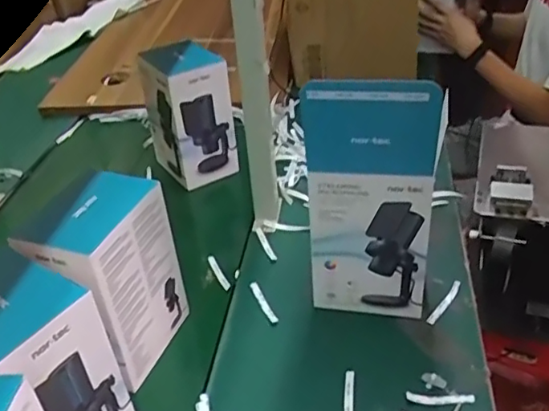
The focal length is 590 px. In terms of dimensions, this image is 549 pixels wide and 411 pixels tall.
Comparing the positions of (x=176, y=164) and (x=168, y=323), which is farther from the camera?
(x=176, y=164)

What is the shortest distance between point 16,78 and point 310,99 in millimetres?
1295

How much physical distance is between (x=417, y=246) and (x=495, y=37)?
88.3cm

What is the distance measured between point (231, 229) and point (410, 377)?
0.541 metres

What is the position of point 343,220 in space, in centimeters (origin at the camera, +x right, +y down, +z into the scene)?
(8.6, 1.9, 73.7)

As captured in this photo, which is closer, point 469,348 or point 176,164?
point 469,348

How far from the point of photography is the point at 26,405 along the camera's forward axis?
492 millimetres

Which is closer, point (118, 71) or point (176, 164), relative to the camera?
point (176, 164)

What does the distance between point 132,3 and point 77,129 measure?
743 mm

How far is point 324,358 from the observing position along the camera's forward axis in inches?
30.47

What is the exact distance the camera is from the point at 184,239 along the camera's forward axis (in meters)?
1.159

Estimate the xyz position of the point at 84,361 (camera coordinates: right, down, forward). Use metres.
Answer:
(-0.192, 0.158, 0.594)

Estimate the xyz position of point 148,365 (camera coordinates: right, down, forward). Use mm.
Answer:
(-165, 211, 771)

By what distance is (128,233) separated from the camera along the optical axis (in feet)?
2.233

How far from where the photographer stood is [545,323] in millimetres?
1098

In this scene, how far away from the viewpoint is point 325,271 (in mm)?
796

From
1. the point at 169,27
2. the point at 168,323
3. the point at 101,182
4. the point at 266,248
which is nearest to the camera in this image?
the point at 101,182

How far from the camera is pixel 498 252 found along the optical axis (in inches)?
43.04

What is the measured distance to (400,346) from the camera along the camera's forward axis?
2.578 feet

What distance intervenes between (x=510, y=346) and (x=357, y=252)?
1.866 ft

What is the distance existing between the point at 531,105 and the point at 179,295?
97.5cm

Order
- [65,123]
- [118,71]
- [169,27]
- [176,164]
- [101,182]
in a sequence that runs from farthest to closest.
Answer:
1. [169,27]
2. [118,71]
3. [65,123]
4. [176,164]
5. [101,182]

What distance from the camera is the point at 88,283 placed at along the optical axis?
62.8 centimetres
